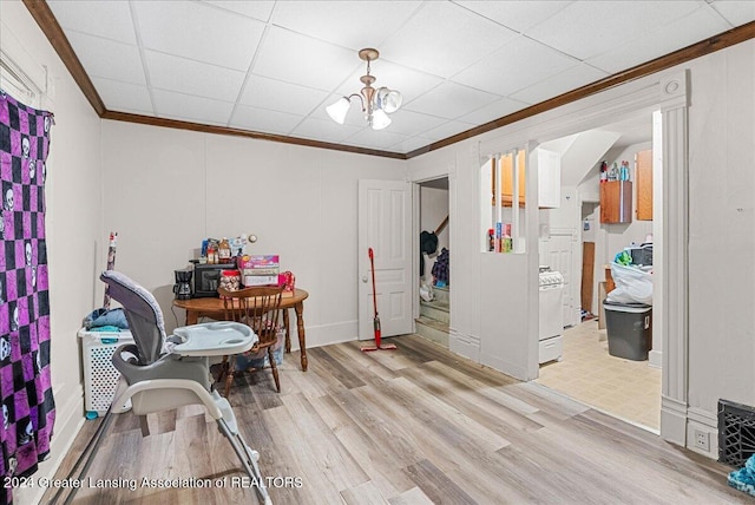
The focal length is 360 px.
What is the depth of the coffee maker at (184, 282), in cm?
332.6
